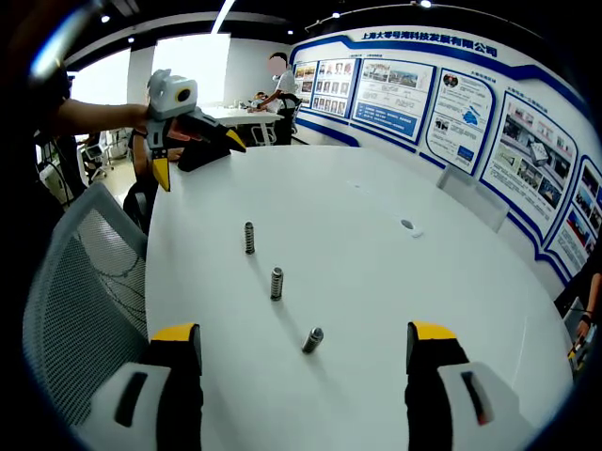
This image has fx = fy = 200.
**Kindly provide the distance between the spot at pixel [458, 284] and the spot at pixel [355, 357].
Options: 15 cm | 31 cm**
31 cm

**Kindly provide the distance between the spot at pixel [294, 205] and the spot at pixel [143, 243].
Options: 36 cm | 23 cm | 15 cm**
36 cm

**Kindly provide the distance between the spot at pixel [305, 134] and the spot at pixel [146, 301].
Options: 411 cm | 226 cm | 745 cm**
411 cm

